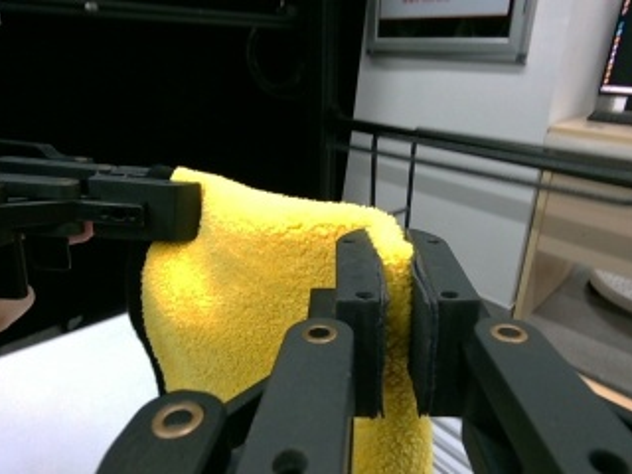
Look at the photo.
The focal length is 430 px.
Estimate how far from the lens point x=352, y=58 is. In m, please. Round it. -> About 1.54 m
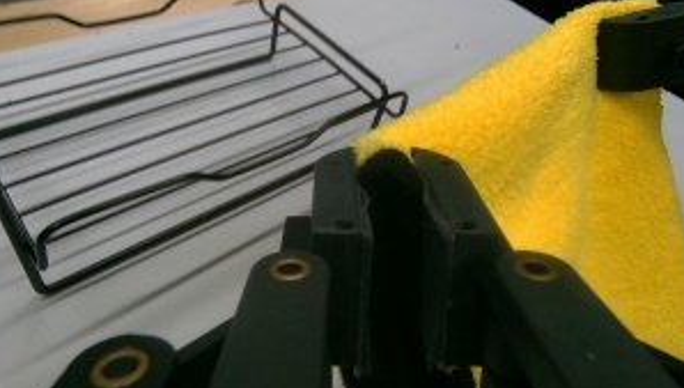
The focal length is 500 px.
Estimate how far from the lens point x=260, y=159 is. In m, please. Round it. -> About 0.29 m
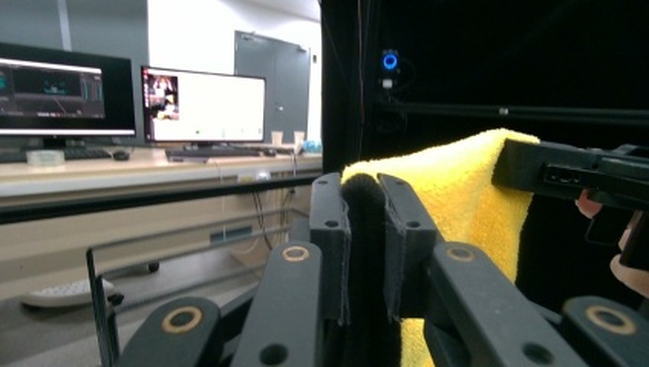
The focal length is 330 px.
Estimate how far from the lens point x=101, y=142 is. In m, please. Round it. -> About 1.64 m
